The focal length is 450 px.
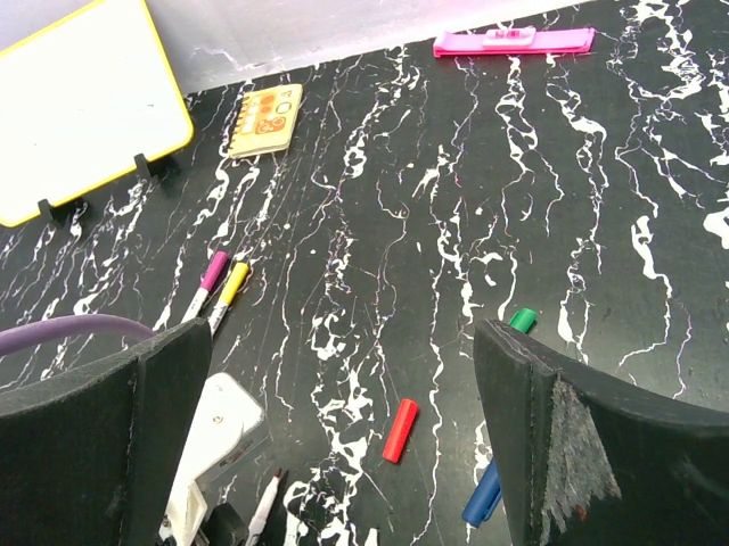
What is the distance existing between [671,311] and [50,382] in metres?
0.334

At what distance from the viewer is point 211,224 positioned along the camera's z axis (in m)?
0.491

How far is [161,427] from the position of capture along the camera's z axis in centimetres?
10.9

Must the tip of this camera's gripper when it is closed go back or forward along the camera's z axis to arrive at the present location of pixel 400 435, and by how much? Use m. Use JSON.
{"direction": "forward", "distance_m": 0.153}

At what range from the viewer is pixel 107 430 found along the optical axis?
0.086 metres

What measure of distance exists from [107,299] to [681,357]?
1.732 feet

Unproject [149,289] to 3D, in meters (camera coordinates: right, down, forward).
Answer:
(-0.229, 0.013, 0.474)

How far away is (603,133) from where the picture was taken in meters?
0.376

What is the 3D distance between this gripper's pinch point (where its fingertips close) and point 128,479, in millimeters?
74

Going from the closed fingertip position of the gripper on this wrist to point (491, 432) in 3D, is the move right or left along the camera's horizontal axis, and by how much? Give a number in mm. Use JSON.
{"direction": "right", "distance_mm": 45}

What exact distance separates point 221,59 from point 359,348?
0.484 metres

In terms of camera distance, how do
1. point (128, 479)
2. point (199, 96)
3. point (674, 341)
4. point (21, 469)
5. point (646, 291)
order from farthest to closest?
point (199, 96), point (646, 291), point (674, 341), point (128, 479), point (21, 469)

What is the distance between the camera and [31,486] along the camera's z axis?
66 mm

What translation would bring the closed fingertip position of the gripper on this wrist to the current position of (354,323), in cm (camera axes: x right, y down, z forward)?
(-0.1, 2.1, 22.0)

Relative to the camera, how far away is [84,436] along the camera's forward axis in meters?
0.079

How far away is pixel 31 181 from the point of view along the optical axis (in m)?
0.574

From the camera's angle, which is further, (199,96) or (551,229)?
(199,96)

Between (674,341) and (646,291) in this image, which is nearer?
(674,341)

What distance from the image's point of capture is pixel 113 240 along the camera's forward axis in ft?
1.769

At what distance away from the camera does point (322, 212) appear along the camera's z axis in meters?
0.443

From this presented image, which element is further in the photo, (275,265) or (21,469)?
(275,265)

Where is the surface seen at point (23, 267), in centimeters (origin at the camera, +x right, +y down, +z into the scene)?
(-44.6, -1.2, 57.8)

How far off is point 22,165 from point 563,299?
662 millimetres

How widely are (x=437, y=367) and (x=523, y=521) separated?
0.224 metres

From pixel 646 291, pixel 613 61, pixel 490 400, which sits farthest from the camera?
pixel 613 61

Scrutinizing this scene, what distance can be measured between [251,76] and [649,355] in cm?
57.7

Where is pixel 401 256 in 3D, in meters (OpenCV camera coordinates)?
(0.031, -0.018, 0.386)
